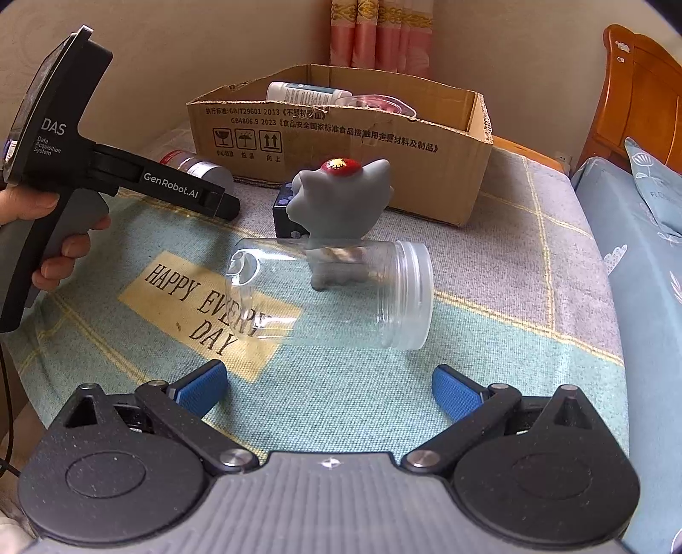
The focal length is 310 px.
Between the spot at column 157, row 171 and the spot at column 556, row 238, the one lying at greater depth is the spot at column 556, row 238.
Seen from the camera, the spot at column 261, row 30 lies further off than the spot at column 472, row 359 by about 287 millimeters.
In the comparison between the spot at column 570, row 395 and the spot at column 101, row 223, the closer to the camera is the spot at column 570, row 395.
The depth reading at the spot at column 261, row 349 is 162 millimeters.
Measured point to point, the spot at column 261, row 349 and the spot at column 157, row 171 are 112 millimeters apart.
